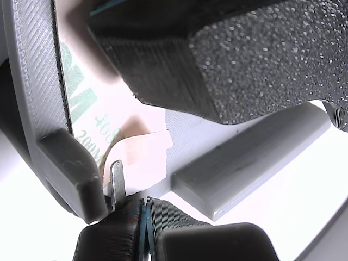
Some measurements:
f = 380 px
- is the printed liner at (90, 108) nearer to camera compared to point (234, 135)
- Yes
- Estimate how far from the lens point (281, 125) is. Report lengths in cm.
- Point (281, 125) sits about 16 centimetres away.
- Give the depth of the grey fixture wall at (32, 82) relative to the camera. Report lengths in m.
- Looks like 0.08 metres.
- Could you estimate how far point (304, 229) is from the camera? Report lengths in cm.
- I'd estimate 54 centimetres.
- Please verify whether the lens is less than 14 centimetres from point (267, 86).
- Yes
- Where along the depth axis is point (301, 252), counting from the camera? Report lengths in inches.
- 24 inches from the camera.
